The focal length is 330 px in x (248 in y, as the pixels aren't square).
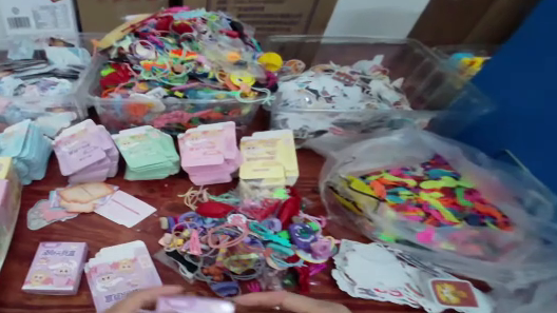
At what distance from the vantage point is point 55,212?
0.432m

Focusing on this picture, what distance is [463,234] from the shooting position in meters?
0.526

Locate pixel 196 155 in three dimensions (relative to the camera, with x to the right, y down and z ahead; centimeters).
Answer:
(-12.0, -0.8, 52.4)

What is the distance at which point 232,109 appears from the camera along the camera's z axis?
2.135ft

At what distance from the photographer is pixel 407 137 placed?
0.576m

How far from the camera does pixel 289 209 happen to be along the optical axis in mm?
491

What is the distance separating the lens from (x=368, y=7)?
169.2 centimetres

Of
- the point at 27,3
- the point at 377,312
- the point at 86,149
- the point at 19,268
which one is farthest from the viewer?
the point at 27,3

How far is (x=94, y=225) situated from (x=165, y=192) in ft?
0.471

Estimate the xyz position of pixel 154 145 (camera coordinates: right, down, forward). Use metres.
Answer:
(-0.200, -0.034, 0.551)

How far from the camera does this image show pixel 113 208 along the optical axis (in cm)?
46.7

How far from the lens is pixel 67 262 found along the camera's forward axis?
13.50 inches

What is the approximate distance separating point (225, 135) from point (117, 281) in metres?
0.355

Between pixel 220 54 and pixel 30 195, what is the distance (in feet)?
1.528

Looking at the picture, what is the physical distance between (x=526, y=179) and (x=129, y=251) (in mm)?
530

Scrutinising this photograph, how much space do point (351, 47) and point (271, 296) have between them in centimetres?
96.3

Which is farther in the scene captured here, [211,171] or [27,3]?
[27,3]

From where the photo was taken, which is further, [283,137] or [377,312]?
[283,137]

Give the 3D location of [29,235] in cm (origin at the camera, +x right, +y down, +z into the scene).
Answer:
(-34.7, 14.4, 38.3)

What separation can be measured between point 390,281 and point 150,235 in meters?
0.309

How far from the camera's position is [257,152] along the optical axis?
592mm

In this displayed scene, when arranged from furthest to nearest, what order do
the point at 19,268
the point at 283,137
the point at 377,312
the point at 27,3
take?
the point at 27,3 → the point at 283,137 → the point at 377,312 → the point at 19,268

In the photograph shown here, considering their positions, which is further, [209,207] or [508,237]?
[508,237]
